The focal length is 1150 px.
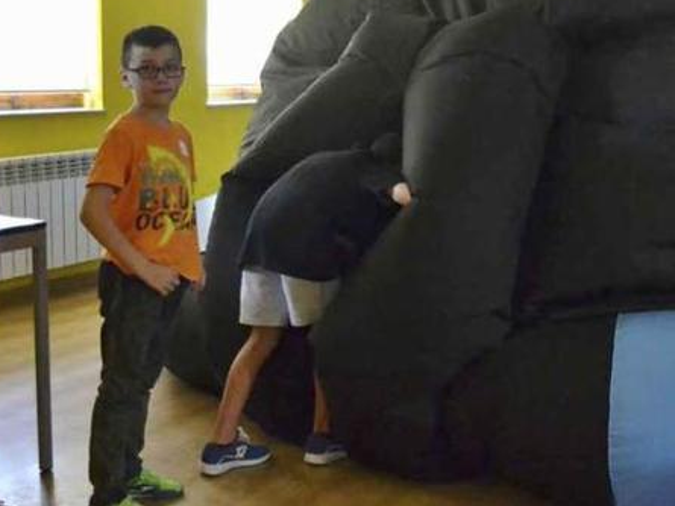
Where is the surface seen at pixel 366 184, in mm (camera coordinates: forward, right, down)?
(3176, 80, -190)

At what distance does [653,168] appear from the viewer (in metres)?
2.97

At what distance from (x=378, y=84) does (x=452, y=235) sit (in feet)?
2.35

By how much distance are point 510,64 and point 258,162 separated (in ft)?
3.19

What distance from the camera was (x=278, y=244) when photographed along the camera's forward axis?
10.3ft

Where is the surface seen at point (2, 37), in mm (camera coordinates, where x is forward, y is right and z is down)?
(5494, -1546, -1005)

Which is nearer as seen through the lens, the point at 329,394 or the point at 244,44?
the point at 329,394

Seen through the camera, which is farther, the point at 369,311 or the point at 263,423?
the point at 263,423

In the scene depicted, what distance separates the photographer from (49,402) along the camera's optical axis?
10.7ft

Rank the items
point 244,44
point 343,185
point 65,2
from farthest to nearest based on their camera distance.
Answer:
1. point 244,44
2. point 65,2
3. point 343,185

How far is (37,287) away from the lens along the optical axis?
10.6ft

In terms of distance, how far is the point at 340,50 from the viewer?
3978mm

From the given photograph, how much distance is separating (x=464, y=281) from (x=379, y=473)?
2.17 ft

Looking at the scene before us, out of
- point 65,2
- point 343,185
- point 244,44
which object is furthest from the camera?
point 244,44

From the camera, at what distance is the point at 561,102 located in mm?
3200

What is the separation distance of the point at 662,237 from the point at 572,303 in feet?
0.95

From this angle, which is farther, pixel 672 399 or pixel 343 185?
pixel 343 185

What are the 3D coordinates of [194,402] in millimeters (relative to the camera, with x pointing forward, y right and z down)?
(3978, -476, 502)

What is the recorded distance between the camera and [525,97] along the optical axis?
305cm

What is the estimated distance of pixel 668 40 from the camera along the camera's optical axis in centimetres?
308

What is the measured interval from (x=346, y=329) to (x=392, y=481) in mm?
463

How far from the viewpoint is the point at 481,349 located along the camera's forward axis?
299cm

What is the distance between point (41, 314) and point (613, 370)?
60.6 inches
